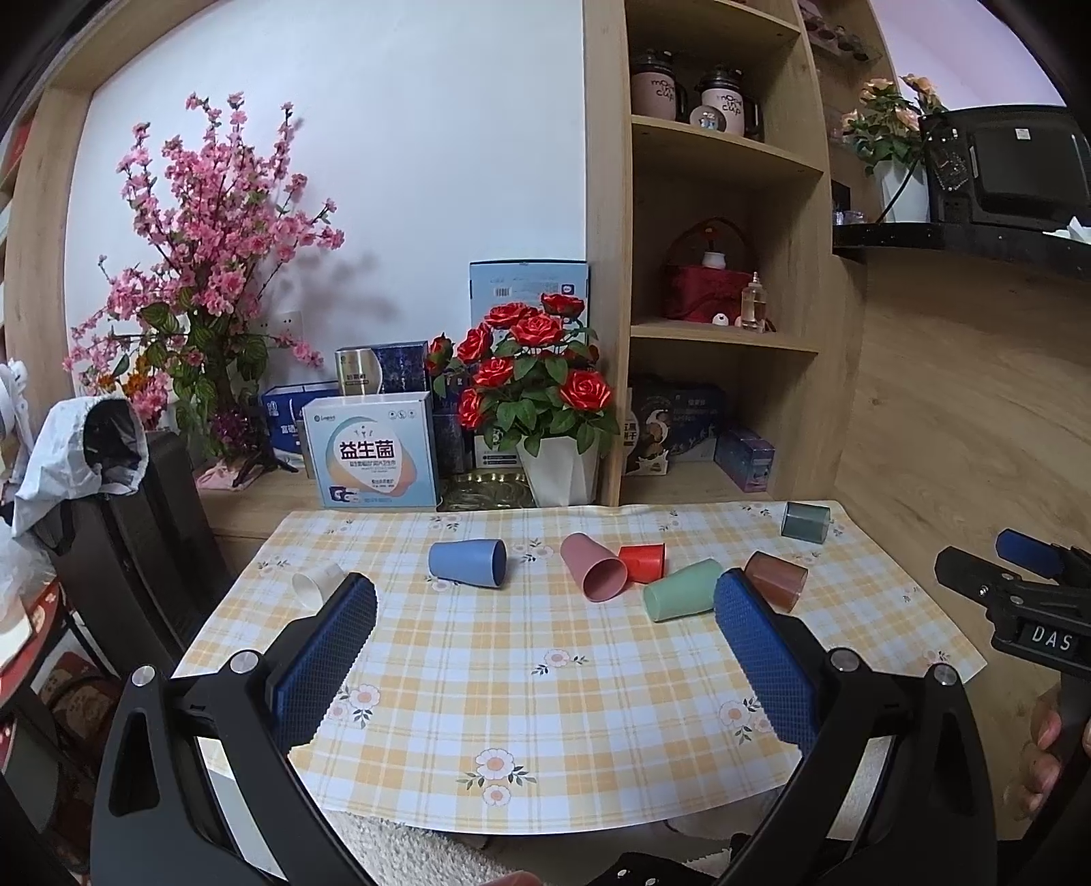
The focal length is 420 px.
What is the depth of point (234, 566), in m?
0.79
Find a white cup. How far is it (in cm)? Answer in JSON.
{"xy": [316, 583], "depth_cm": 50.9}
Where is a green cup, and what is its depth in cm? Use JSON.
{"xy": [680, 595], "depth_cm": 51.1}
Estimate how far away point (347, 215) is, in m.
0.88
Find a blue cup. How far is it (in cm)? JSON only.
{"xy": [479, 561], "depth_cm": 57.3}
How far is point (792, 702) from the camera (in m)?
0.06
